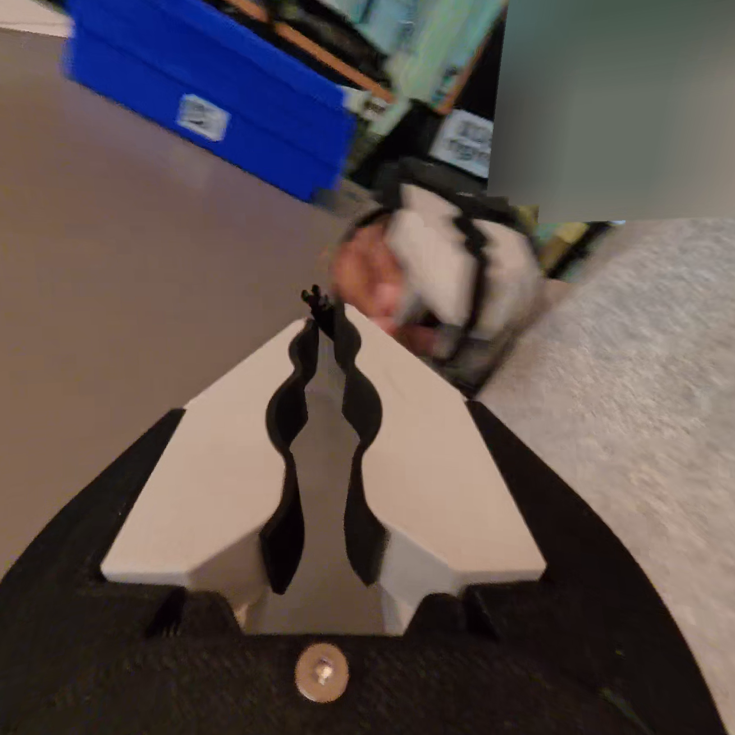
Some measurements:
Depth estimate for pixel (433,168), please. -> roughly 25.6 centimetres
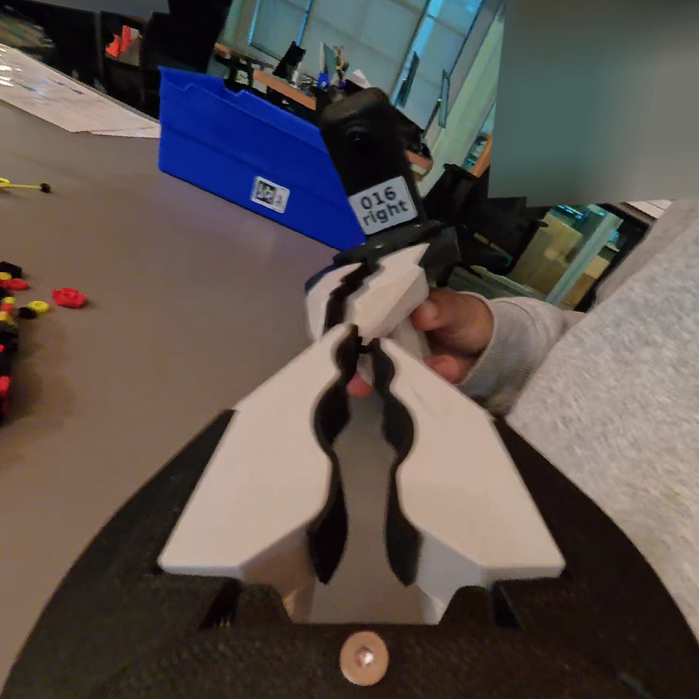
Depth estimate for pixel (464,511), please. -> roughly 7.0 centimetres
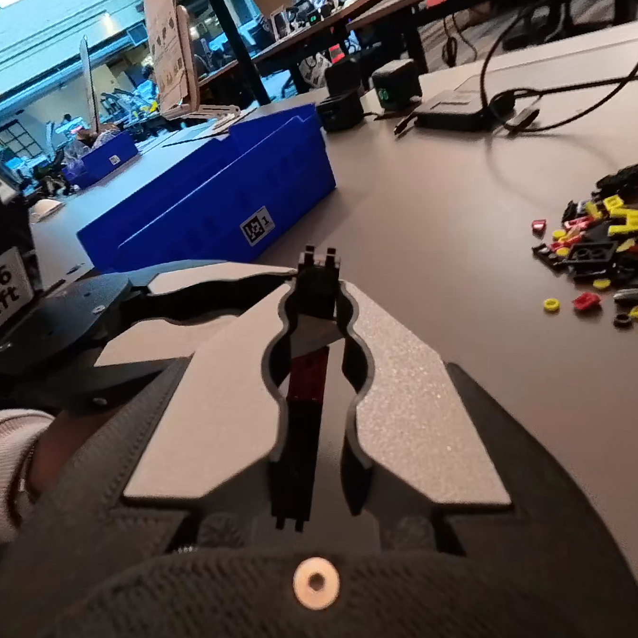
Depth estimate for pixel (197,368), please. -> roughly 9.1 centimetres
